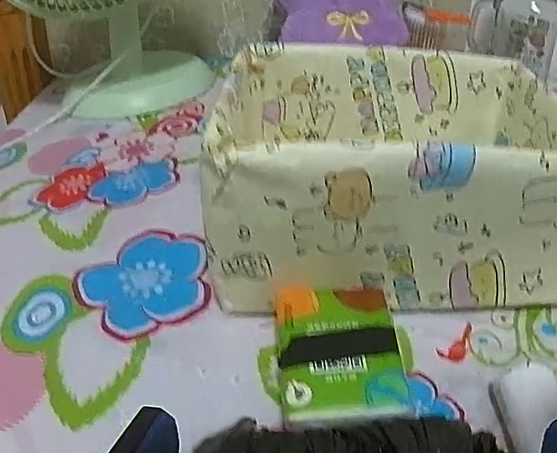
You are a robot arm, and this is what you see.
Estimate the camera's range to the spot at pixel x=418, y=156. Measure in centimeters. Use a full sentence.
The spot at pixel x=418, y=156 has a depth from the camera of 20.2 centimeters.

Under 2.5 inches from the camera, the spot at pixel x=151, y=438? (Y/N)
N

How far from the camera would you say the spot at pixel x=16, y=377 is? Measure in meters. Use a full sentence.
In this image, the depth of the spot at pixel x=16, y=377 is roughly 0.234 meters.

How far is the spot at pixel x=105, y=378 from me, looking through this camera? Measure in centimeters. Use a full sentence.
The distance between the lens and the spot at pixel x=105, y=378 is 23.4 centimeters.

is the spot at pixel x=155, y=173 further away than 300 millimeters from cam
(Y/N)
Y

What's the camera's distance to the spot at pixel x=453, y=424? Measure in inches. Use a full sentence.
The spot at pixel x=453, y=424 sits 6.8 inches from the camera.

